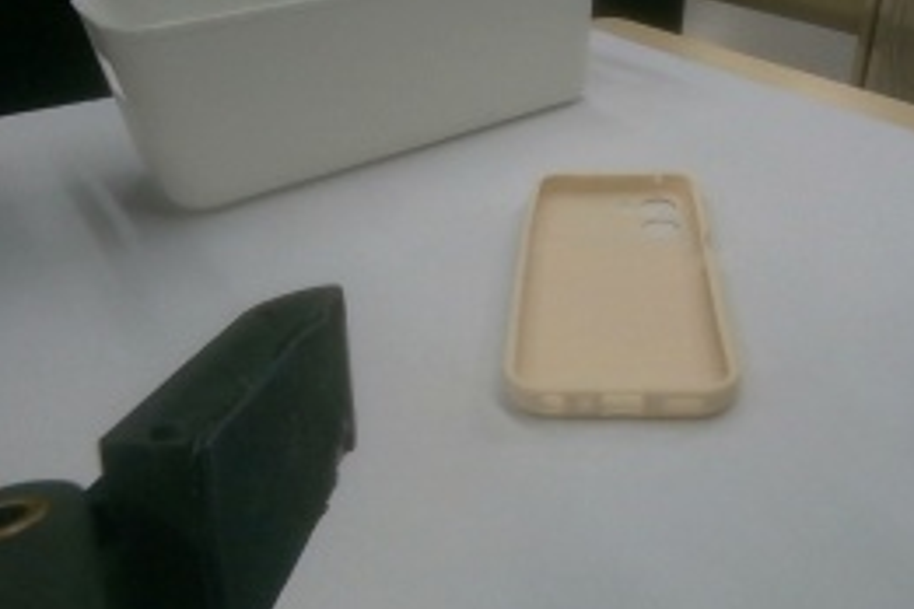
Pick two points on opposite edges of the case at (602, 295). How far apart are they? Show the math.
Real size ≈ 8.6 cm
Edges: (513, 295), (723, 295)
Size in pixels = 723 - 513 = 210 px
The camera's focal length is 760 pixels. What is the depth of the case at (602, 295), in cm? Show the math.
Distance from the camera = focal length · real size / size in pixels = 760 · 8.6 / 210 = 31.1 cm
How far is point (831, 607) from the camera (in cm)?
19.9
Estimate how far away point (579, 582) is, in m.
0.206
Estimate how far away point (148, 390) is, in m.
0.269
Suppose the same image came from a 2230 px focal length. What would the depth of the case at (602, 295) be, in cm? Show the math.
Distance from the camera = focal length · real size / size in pixels = 2230 · 8.6 / 210 = 91.3 cm
